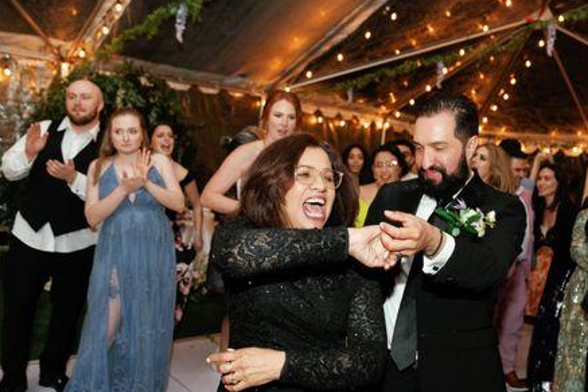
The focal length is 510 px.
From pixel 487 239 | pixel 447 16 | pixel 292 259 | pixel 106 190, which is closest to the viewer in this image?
pixel 292 259

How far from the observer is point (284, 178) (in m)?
1.73

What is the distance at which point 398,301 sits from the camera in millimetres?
2029

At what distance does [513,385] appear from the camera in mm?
4514

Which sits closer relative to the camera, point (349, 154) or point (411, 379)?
point (411, 379)

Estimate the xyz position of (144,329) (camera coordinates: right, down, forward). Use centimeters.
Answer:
(-93, 84, 331)

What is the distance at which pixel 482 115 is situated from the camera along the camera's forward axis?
1129 cm

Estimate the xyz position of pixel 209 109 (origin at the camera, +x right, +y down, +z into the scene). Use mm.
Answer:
(-1403, -1438, 8724)

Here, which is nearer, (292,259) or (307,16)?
(292,259)

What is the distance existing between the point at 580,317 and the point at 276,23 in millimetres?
5431

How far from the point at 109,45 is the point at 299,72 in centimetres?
300

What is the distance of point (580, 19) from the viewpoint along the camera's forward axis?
7.43m

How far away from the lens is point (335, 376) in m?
1.51

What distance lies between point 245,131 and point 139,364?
1.75 meters

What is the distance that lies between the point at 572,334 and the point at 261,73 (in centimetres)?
649

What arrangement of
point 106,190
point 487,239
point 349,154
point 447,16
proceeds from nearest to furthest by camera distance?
point 487,239
point 106,190
point 349,154
point 447,16

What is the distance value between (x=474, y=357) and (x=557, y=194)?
4.18 m

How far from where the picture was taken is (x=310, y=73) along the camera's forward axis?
343 inches

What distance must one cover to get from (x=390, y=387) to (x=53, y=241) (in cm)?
257

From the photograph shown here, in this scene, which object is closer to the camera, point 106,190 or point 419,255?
point 419,255

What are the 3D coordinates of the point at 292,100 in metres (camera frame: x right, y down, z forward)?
(-0.01, -0.61, 3.31)

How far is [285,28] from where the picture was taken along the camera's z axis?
737cm

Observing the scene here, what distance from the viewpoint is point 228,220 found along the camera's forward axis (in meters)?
1.81
